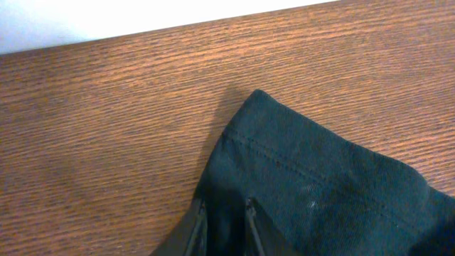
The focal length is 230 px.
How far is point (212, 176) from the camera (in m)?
0.10
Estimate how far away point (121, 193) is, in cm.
10.3
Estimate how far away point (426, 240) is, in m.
0.10
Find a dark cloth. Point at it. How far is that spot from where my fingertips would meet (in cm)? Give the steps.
Where the fingertips would meet: pixel (226, 210), depth ≈ 9.5 cm
Dark cloth: pixel (351, 205), depth ≈ 9.9 cm
Forward = object depth − fingertip depth = 9.9 − 9.5 = 0.4 cm
Right of the fingertips ≈ 5.4 cm
Down from the fingertips ≈ -0.1 cm
Total distance = √(forward² + right² + down²) = √(0.4² + 5.4² + (-0.1)²) = 5.4 cm
